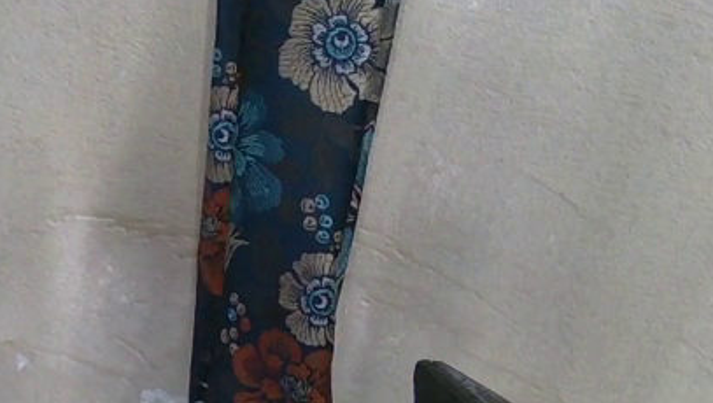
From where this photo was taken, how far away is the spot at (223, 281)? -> 17.5 cm or so.
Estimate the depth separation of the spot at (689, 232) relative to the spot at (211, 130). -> Around 3.8 cm, I think.
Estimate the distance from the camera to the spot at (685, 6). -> 19.3 cm from the camera.
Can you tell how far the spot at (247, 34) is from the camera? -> 16.4 cm from the camera.
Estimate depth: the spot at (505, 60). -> Close to 18.8 cm.
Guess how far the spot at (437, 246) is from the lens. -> 19.8 cm or so.
